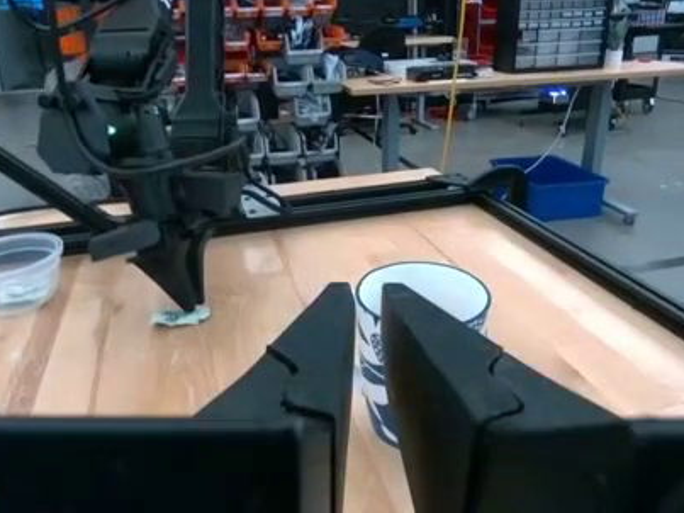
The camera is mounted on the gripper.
**Going 6 inches along the direction the fingers point: short of the blue-and-white mug still?**
Yes

**sideways offset the blue-and-white mug vs gripper**
Right by 3.0 inches

